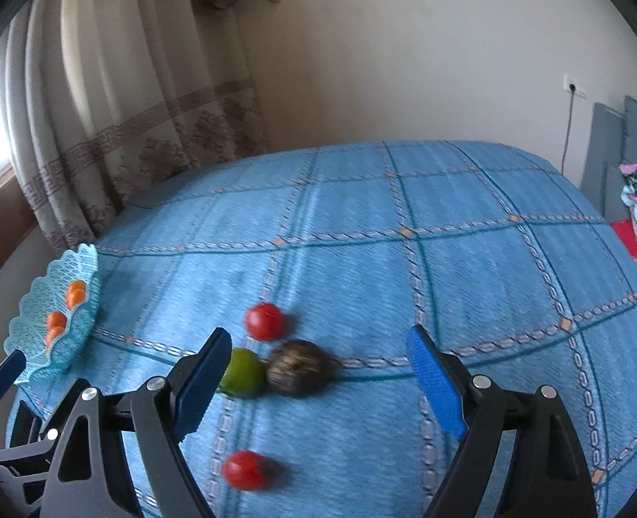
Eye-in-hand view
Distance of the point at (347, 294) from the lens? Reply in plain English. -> Relative to the camera, the point at (347, 294) sits at a depth of 8.0 inches.
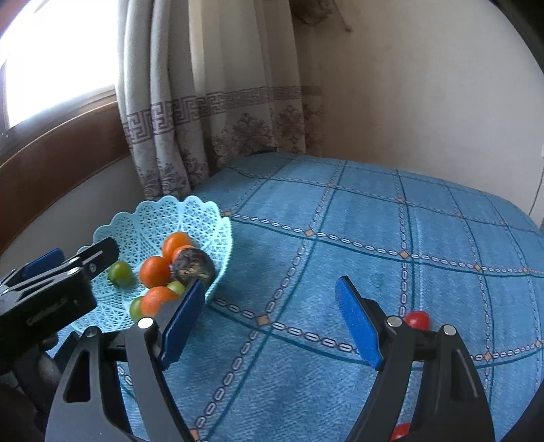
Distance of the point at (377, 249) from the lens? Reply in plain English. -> Relative to the camera, the point at (377, 249) sits at a depth of 9.2 inches.
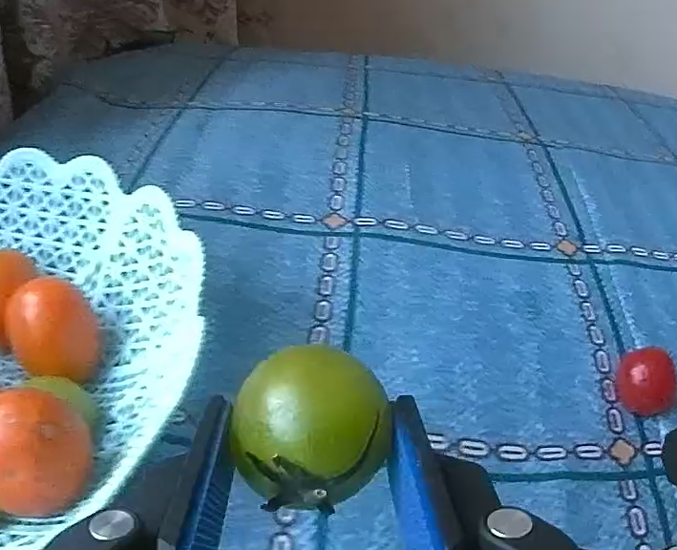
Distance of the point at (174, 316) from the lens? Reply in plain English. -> Relative to the camera, the point at (174, 316) sits at a depth of 7.7 inches.
